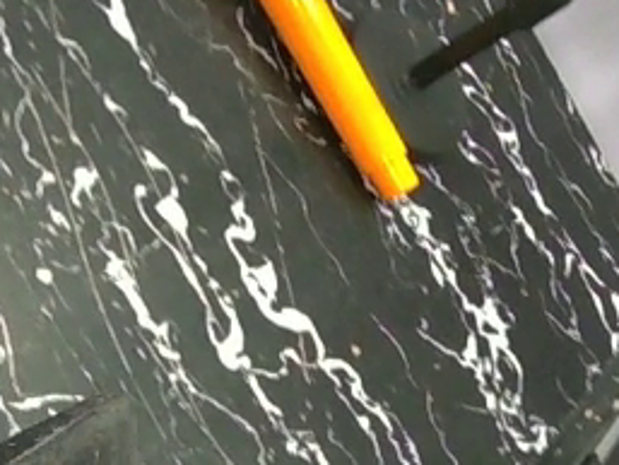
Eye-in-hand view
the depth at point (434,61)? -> 62 centimeters
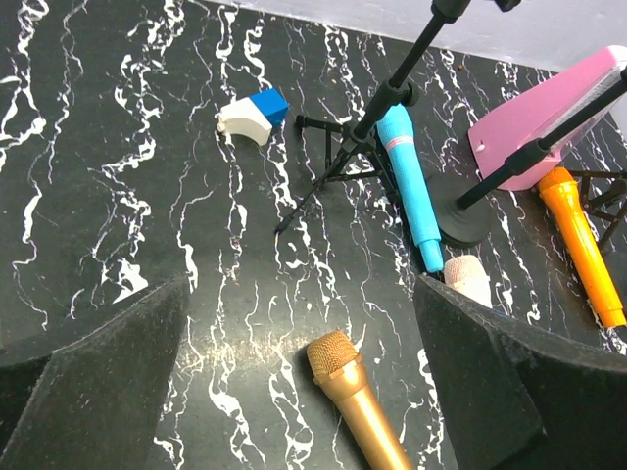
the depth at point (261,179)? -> 45 centimeters
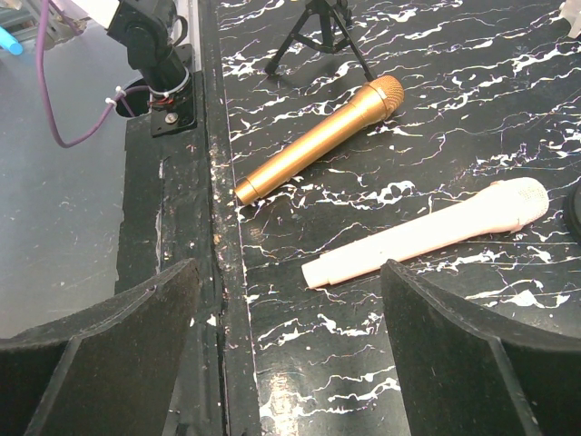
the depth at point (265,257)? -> 39 centimeters
